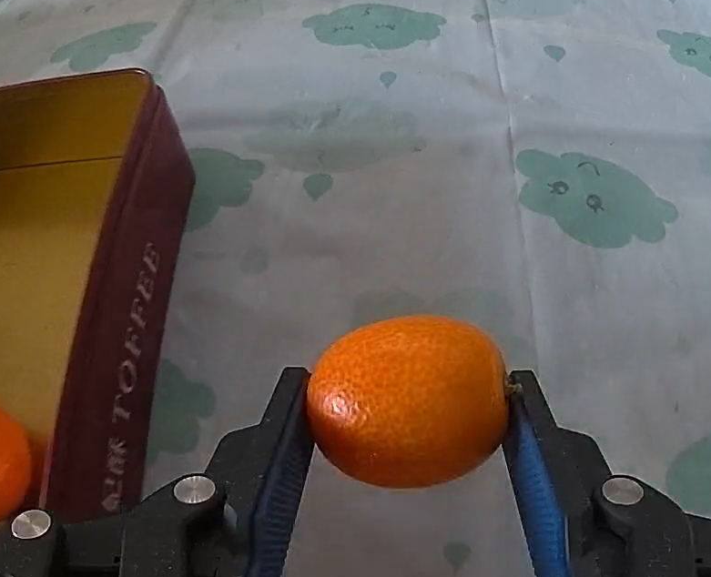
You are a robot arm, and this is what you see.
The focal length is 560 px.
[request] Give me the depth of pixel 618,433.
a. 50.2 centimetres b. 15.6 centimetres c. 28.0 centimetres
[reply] b.
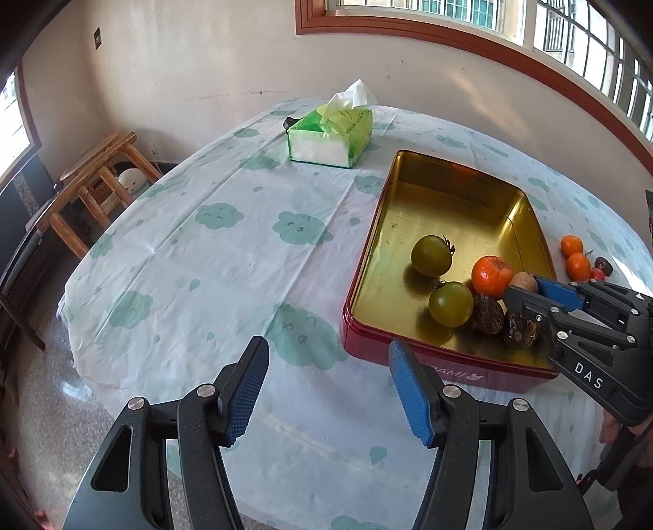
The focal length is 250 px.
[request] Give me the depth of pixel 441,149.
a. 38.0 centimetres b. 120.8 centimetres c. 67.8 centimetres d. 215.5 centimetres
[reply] a.
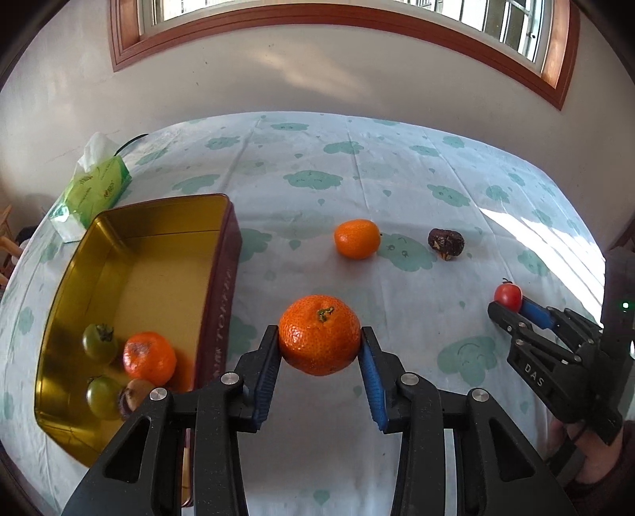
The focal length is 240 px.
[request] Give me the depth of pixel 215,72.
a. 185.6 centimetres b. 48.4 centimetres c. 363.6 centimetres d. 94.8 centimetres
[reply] b.
